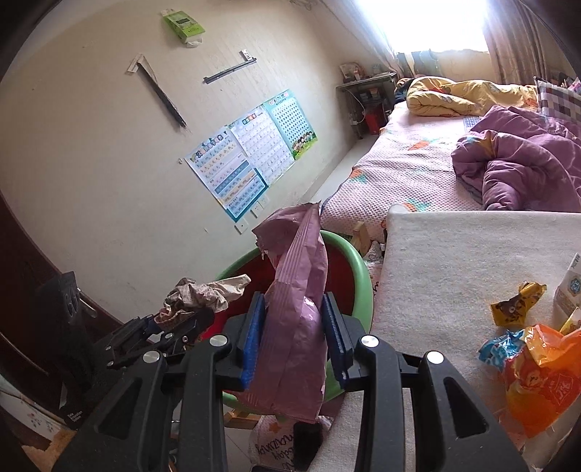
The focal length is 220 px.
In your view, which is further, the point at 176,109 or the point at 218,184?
the point at 218,184

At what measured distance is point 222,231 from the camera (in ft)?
4.885

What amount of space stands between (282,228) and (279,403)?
0.360 feet

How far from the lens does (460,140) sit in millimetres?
725

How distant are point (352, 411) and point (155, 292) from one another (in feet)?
4.585

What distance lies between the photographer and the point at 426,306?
0.211 m

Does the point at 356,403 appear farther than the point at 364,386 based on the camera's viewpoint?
Yes

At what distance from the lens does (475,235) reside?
22.6 centimetres

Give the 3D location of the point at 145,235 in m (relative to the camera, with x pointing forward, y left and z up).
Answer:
(1.127, 0.863, 0.058)

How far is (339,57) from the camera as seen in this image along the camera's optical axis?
202.6 centimetres

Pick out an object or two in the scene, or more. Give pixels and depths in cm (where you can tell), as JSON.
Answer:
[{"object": "orange bag", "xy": [541, 378]}, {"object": "blue wrapper", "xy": [498, 349]}, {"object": "white cloth", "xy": [454, 269], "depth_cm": 21.8}, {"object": "wad", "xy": [196, 296], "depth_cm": 18.3}, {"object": "yellow wrapper", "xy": [516, 309]}, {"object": "purple snack bag", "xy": [296, 309], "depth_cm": 10.9}]

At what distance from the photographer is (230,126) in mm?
1370

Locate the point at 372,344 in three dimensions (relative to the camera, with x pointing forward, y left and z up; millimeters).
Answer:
(76, -31, -38)

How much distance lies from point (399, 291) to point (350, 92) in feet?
9.163

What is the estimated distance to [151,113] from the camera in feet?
3.192

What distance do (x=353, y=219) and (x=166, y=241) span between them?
1.081 metres

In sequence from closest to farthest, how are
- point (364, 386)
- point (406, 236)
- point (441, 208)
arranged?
point (364, 386), point (406, 236), point (441, 208)

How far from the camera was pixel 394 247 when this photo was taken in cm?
28.5
